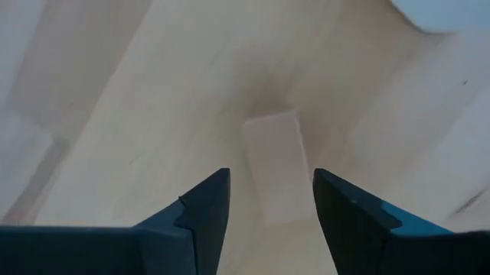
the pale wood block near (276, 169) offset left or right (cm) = right: 0.7
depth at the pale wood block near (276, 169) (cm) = 14.6
